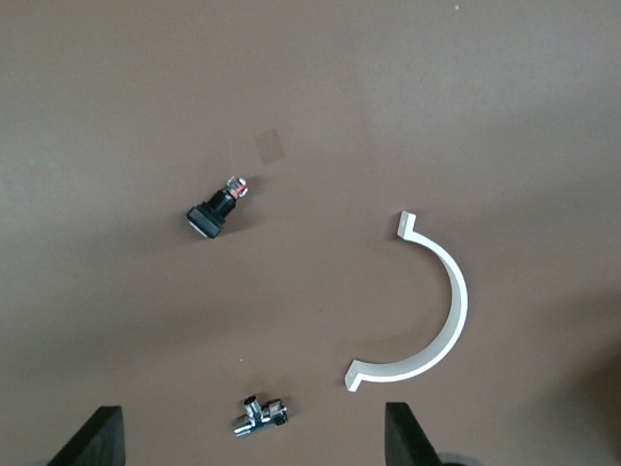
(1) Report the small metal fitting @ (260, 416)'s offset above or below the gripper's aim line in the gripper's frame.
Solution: 5.7 in down
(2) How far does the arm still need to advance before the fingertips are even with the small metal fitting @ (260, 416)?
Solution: roughly 11.7 in
